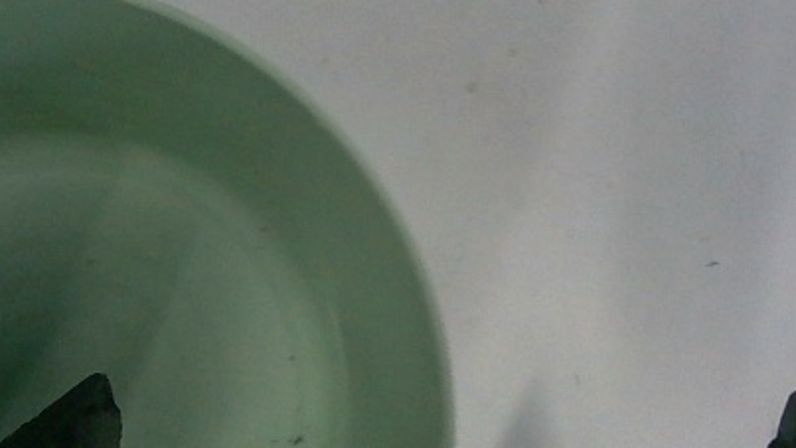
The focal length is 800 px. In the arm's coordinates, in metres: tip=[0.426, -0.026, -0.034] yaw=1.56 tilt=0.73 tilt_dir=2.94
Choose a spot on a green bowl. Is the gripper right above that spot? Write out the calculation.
Green bowl: at (85, 273)
Going straight down, the gripper lands at: (385, 401)
Gap right in the image ≈ -0.053 m
Gap up in the image ≈ 0.020 m
Image right, in the arm's axes = (cos(yaw), sin(yaw)) = (cos(1.56), sin(1.56)) = (0.011, 1.000)
Image up, in the arm's axes = (-sin(yaw), cos(yaw)) = (-1.000, 0.011)
Move = gap right × image right + gap up × image up = -0.053 × (0.011, 1.000) + 0.020 × (-1.000, 0.011) = (-0.021, -0.053) m
Target = tip + move = (0.426, -0.026) + (-0.021, -0.053) = (0.405, -0.079) m
Length of the move = √((-0.021)² + (-0.053)²) = 0.057 m
Lined up (within 0.02 m)? 0.057 ≥ 0.02, so no
